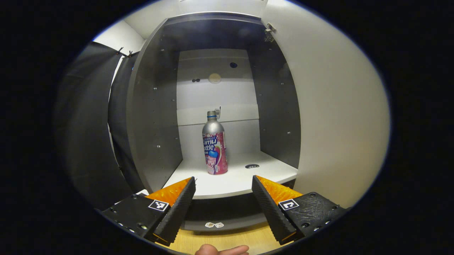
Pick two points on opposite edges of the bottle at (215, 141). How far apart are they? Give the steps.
Actual size ~ 5.6 cm
Opposite edges: (203, 143), (224, 141)
Size in the image = sqrt((224 - 203)**2 + (143 - 141)**2) = 21 px
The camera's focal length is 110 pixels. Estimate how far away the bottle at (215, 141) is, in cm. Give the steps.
Distance = focal length * actual size / size in the image = 110 * 5.6 / 21 = 29.3 cm
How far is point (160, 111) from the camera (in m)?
0.27
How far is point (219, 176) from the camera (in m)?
0.28
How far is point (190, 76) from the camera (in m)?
0.43
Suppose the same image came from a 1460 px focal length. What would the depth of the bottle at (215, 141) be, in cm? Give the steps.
Distance = focal length * actual size / size in the image = 1460 * 5.6 / 21 = 389.3 cm
